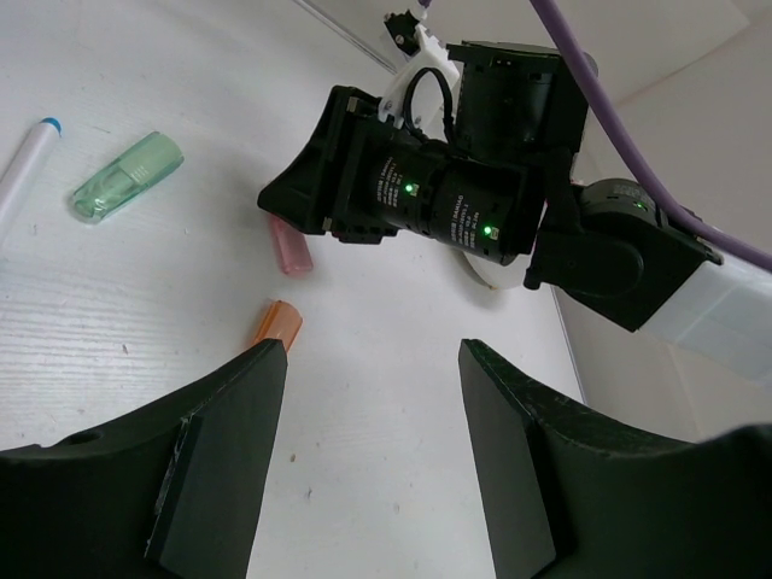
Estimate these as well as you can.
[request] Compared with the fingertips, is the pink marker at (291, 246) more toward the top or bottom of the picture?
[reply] top
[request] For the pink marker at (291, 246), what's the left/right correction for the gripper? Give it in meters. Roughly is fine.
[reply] left 0.07 m
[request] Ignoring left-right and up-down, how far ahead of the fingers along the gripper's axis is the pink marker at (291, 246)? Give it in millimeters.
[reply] about 187 mm
